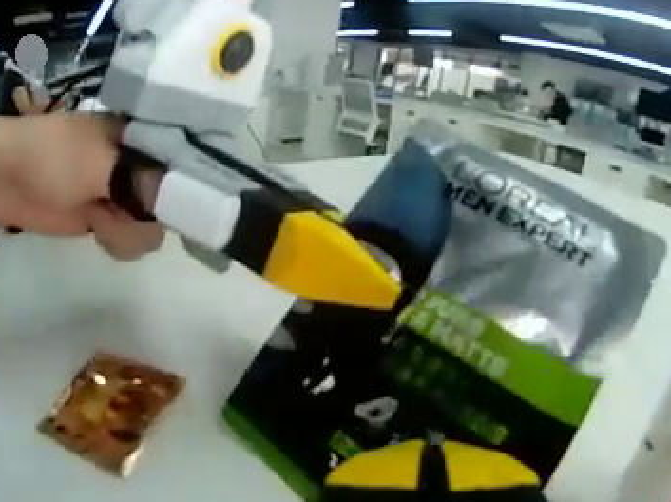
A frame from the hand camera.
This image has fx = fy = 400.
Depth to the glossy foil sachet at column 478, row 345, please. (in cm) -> Its depth is about 12.5 centimetres.
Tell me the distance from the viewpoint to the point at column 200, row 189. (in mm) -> Depth: 143 millimetres.
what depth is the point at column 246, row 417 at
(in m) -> It's about 0.163 metres away.
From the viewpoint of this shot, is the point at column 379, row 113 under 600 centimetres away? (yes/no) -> Yes
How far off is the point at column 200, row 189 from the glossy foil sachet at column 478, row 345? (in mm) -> The distance is about 114 millimetres.
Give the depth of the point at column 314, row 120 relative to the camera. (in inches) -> About 149.8 inches.
